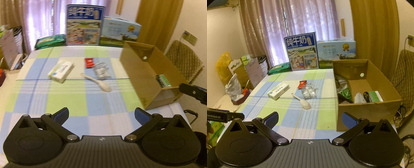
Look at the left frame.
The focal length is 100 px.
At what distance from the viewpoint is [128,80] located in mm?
474

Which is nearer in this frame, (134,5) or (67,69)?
(67,69)

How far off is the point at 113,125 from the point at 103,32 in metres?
0.550

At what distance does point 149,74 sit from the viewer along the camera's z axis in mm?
330

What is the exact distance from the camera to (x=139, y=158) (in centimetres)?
4.1

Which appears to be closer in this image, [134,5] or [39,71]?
[39,71]

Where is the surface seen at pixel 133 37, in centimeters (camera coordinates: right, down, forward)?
(21.2, -32.9, 65.0)

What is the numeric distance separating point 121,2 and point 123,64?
83.4cm

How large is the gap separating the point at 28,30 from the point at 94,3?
1063 mm

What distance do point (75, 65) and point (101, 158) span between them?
48.5 cm

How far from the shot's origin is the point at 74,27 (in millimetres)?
533

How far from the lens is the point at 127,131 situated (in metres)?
0.299

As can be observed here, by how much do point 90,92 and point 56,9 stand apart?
1.409m

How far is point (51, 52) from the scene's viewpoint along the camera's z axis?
20.98 inches

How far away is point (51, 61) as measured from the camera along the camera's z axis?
1.578ft

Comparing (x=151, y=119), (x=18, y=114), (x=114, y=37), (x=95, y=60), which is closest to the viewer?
(x=151, y=119)

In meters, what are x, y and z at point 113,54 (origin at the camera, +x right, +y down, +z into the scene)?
(0.064, -0.182, 0.613)

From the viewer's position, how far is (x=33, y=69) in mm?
420

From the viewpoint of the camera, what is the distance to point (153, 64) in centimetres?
57.9

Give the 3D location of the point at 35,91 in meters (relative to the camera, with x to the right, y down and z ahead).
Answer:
(-0.276, 0.031, 0.342)

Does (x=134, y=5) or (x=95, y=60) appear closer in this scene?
(x=95, y=60)

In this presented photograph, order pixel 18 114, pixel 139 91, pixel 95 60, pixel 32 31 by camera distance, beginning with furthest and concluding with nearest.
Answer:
pixel 32 31 → pixel 95 60 → pixel 139 91 → pixel 18 114

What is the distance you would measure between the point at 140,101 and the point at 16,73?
105.9cm
